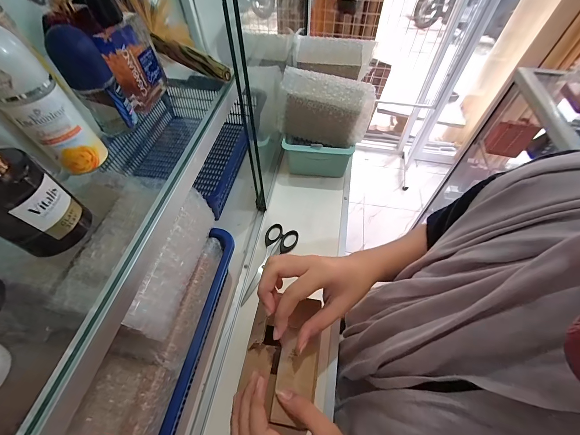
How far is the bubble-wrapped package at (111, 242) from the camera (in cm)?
30.9
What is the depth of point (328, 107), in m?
0.45
